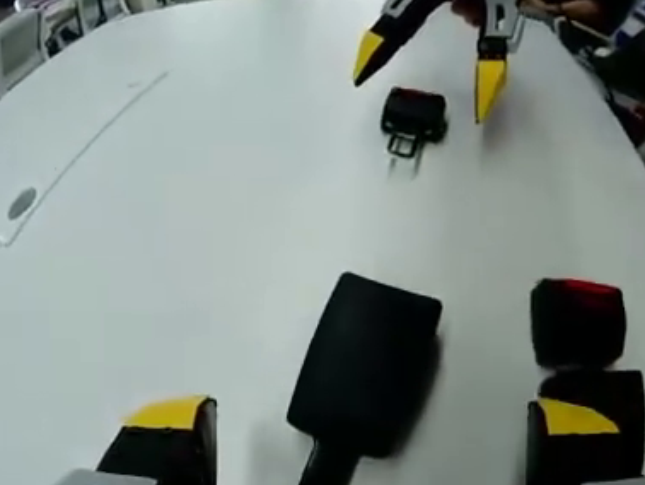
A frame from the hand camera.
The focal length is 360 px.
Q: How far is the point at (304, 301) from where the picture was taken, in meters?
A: 0.191 meters
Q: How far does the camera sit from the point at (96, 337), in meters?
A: 0.182 meters
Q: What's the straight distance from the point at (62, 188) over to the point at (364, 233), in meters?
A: 0.284 meters
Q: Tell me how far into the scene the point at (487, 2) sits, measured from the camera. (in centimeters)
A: 21.6 centimeters
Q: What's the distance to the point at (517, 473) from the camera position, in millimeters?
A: 121 millimeters
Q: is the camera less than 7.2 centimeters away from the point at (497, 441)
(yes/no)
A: no
